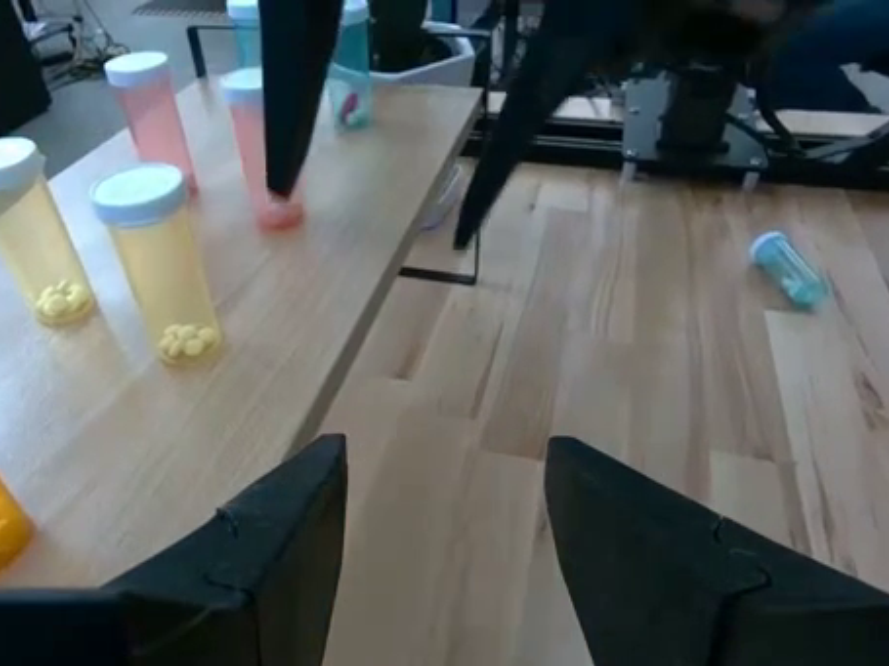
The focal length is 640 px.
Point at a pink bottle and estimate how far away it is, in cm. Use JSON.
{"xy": [137, 71], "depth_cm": 26.3}
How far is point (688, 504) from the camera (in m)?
0.08
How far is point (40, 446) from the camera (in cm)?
18.6
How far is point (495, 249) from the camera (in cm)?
51.8
